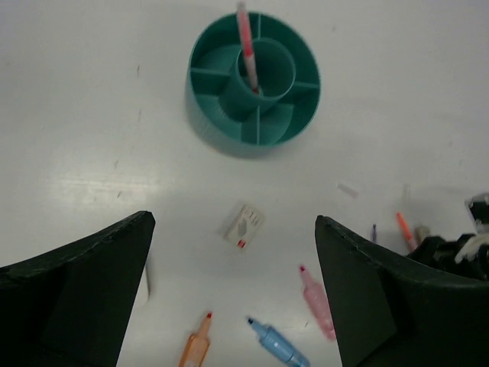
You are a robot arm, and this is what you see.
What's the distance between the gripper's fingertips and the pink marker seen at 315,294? approx. 12.5 inches
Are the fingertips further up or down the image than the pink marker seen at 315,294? up
